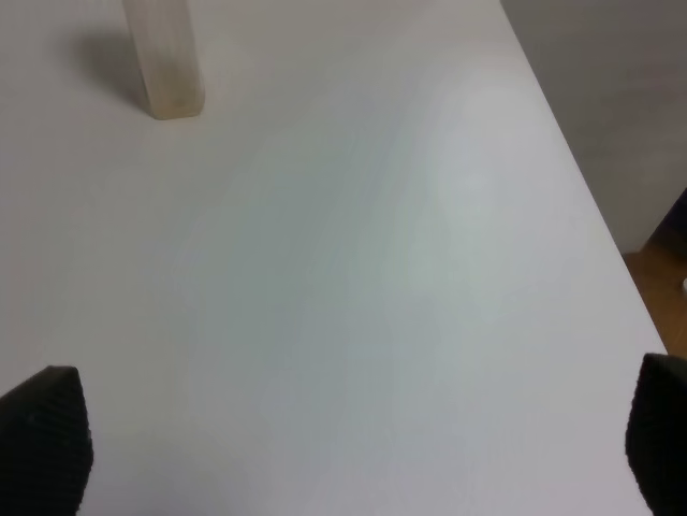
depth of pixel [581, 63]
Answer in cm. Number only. 95.6
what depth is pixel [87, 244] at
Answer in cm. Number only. 41.2
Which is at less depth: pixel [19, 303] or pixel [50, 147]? pixel [19, 303]
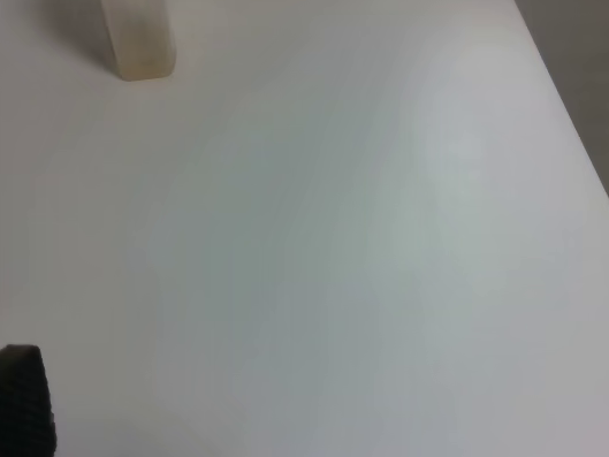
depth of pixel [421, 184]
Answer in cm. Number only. 44.7
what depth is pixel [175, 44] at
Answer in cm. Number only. 52.9
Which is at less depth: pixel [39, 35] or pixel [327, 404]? pixel [327, 404]
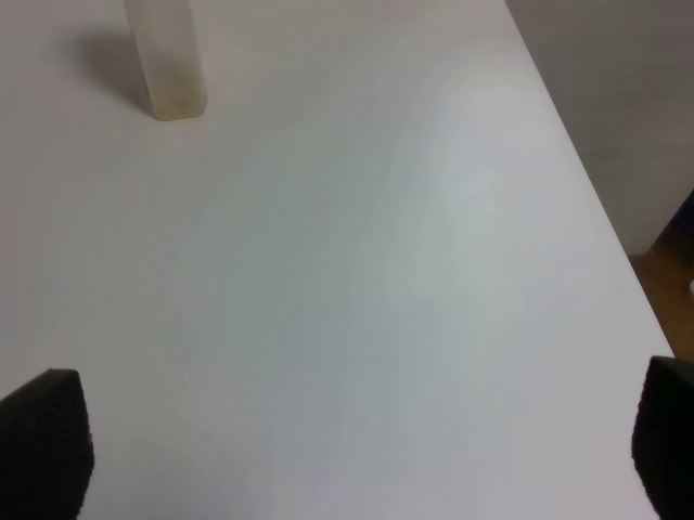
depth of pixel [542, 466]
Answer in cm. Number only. 33.9
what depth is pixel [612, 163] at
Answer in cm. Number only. 114.1
